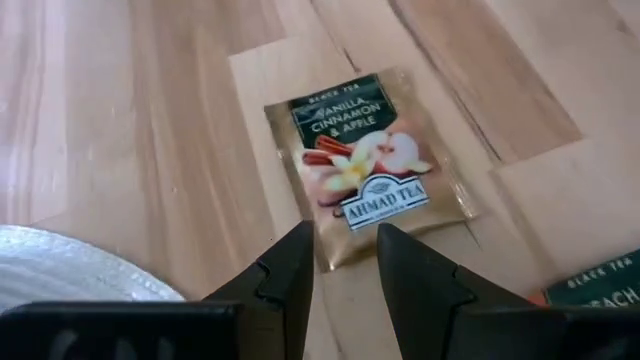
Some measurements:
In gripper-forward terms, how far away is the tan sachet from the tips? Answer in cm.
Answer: 3.6cm
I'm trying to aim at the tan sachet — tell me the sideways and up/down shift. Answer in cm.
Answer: Right 0.8cm; up 1.9cm
